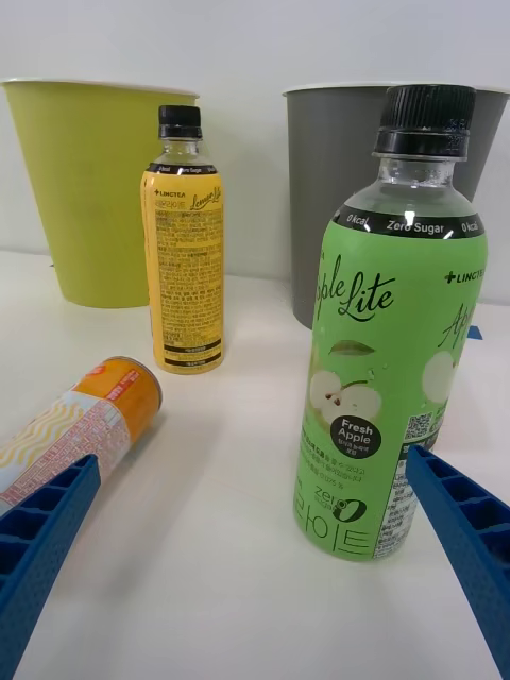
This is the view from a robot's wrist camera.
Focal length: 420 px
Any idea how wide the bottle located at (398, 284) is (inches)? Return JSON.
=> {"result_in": 2.3}
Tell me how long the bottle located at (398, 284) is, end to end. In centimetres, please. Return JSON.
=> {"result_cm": 20.4}
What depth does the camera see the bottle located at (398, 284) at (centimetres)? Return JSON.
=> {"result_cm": 14.2}
